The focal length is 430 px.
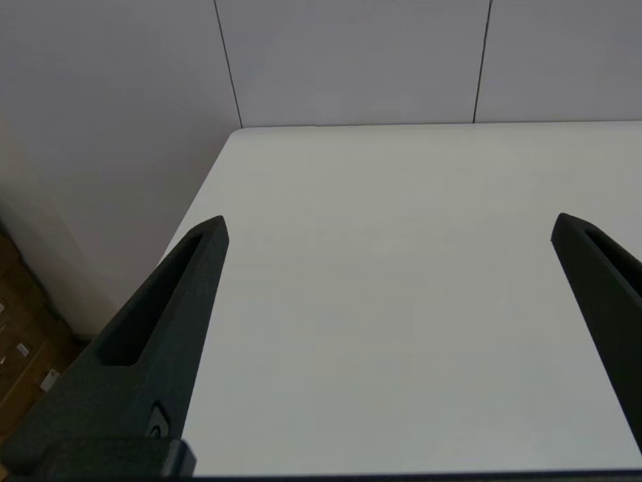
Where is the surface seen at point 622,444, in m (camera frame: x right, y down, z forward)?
(0.226, 0.152, 0.297)

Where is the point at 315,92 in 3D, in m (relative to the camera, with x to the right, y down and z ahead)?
(-0.007, -0.243, 0.715)

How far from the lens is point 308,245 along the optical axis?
507 mm

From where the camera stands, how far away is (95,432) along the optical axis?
0.215 feet

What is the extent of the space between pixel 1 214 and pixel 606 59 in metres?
1.218

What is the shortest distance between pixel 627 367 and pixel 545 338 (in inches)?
12.99

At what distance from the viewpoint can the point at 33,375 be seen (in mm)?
1164

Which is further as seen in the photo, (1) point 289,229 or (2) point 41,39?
(2) point 41,39

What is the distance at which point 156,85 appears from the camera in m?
0.739

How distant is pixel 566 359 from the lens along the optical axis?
0.356 metres

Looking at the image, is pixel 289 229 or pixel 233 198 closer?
pixel 289 229

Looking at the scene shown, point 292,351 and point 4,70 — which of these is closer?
point 292,351

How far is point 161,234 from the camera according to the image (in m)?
0.963

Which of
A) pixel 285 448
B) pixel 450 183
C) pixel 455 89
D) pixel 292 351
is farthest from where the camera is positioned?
pixel 455 89

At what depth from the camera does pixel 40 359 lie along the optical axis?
118.1 cm

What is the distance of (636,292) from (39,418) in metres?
0.113

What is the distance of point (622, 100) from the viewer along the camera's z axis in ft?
2.164

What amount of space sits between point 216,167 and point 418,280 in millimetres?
368

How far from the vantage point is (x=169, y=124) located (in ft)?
2.576

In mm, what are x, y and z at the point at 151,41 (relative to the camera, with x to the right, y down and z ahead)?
(-258, -306, 694)

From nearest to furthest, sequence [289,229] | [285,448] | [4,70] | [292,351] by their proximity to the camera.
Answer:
1. [285,448]
2. [292,351]
3. [289,229]
4. [4,70]

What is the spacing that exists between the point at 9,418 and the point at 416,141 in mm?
1145

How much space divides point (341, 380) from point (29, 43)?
72.8 cm
